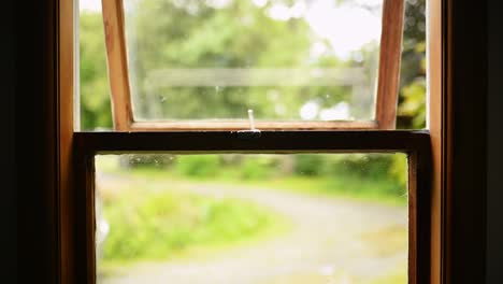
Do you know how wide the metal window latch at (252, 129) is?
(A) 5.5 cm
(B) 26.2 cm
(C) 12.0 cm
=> A
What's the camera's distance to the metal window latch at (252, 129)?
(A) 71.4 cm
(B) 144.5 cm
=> B
